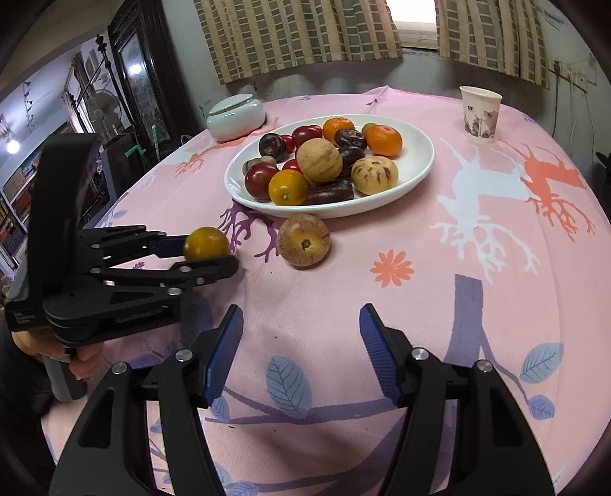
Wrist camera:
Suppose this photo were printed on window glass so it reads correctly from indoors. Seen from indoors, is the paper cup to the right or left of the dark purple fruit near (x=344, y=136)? right
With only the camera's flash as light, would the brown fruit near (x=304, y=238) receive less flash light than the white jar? no
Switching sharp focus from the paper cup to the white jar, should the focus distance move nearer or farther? farther
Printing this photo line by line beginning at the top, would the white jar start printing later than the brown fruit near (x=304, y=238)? no
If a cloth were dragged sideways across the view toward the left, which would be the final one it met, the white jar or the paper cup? the white jar
